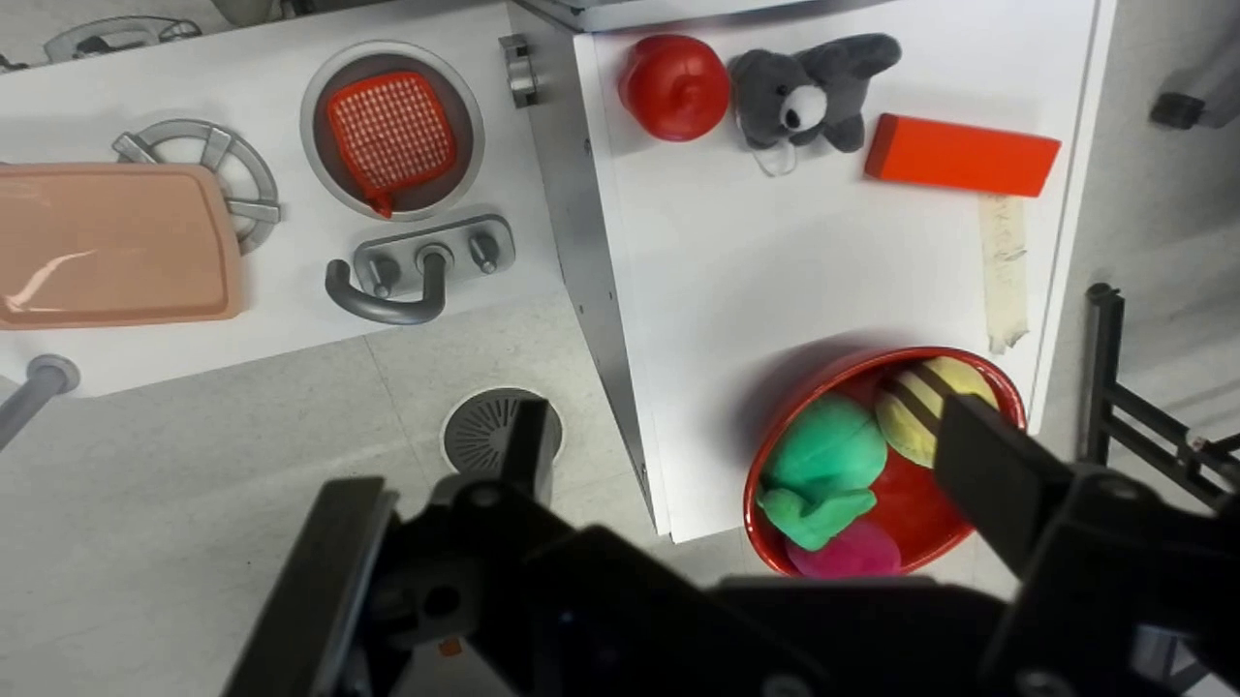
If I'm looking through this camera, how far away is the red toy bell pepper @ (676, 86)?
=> roughly 270 mm
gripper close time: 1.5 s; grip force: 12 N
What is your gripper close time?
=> 1.5 s
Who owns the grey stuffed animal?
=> I can't tell from the photo who owns it.
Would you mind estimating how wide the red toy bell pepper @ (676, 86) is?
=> roughly 38 mm
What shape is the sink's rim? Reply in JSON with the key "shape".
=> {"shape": "round"}
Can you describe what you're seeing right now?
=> I see a toy kitchen with a small sink and tap beside a white surface holding a grey plush animal, a red block, a shiny red round object and a bowl of soft toys, with my dark gripper in the foreground.
